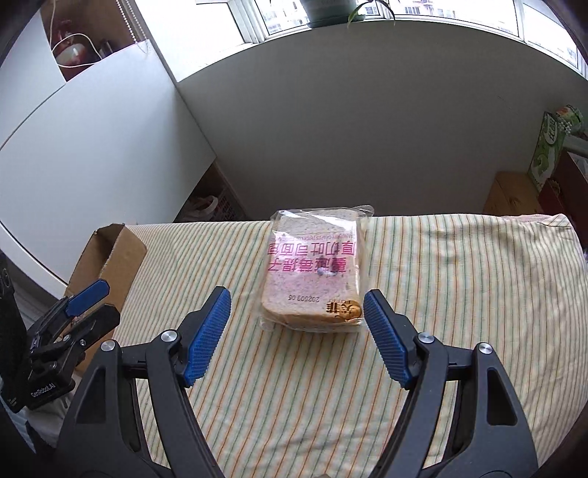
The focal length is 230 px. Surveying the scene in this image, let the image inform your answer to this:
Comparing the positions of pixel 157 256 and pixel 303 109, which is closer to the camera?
pixel 157 256

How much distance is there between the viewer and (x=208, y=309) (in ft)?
0.298

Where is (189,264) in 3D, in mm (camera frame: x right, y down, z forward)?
(-139, 42, 274)

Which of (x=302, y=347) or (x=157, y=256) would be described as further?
(x=157, y=256)

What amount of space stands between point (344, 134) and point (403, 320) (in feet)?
1.922

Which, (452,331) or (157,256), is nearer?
(452,331)

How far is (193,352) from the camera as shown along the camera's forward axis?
67 mm

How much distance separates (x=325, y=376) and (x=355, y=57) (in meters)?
0.579

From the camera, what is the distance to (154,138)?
0.507m

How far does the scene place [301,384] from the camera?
0.155 metres

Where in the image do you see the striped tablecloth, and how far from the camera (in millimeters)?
(441,294), 160 millimeters

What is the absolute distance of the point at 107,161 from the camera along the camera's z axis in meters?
0.381

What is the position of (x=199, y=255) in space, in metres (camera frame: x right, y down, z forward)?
(-0.126, 0.030, 0.278)

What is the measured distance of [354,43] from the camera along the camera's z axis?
0.365 metres

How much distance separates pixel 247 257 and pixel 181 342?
18.3 cm

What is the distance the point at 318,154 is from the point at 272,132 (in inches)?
6.01

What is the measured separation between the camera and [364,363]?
15.1cm

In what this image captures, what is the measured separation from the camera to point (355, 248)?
0.176 m
